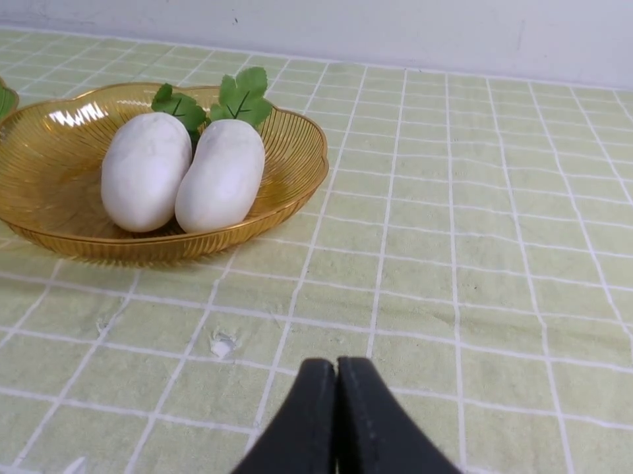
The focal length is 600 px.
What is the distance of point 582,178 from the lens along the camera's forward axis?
0.523m

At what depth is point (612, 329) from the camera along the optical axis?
35.9cm

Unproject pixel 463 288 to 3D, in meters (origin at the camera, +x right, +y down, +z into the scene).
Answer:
(0.095, 0.033, 0.385)

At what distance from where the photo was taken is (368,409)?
92 millimetres

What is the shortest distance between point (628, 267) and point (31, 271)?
1.293 feet

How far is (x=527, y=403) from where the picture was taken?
0.307m

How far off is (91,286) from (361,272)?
0.169 m

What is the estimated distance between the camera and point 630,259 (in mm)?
422

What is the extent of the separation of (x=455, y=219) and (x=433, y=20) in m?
0.363

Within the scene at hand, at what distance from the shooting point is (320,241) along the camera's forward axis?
1.381ft

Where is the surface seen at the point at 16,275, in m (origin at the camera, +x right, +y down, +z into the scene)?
(-0.185, 0.024, 0.371)

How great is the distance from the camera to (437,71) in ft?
2.451

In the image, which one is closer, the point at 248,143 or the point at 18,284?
the point at 18,284

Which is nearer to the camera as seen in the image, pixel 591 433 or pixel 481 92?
pixel 591 433

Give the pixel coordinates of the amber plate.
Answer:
(35, 164)

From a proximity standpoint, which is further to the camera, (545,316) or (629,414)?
(545,316)

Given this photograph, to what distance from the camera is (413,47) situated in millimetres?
745

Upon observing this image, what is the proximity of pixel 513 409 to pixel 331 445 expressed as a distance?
9.46 inches
